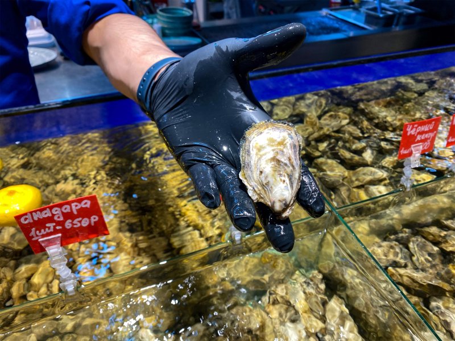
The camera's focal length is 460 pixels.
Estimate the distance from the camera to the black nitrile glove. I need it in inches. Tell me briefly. Looks like 17.4 in.
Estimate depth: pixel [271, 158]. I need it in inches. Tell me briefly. About 15.5 in.
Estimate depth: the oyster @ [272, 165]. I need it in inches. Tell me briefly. Looks like 15.3 in.
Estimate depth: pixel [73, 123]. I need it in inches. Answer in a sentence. That's 26.1 in.
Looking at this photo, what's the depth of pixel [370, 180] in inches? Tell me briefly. Depth: 22.4 in.
